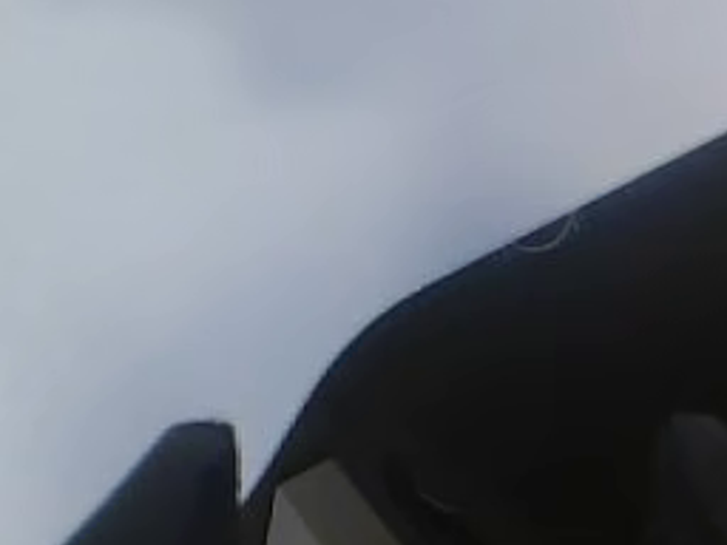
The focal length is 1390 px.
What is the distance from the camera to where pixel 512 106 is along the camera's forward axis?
247mm

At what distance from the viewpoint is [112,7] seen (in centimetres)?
23.6

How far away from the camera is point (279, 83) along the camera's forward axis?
240mm

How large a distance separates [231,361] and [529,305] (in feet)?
1.681

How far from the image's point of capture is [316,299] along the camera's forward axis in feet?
0.794

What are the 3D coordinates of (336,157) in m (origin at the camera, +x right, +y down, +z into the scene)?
(-0.005, -0.020, 0.242)

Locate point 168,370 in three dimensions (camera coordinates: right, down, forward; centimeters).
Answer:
(-3.2, 1.6, 23.8)

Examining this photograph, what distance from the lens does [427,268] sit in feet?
0.805

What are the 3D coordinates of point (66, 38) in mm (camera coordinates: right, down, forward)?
(-50, -39, 235)

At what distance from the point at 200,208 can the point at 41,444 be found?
1.82 inches

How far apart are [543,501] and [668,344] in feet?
0.336

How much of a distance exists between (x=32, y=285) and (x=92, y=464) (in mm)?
31

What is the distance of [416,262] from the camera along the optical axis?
24.5cm

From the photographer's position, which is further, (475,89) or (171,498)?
(475,89)

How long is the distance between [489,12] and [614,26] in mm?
24

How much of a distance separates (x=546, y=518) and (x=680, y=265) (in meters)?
0.177

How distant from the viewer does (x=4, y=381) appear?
0.768 ft

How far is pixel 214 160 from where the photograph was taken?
239mm

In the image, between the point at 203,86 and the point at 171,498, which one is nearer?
the point at 171,498

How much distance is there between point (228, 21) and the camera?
0.239 m
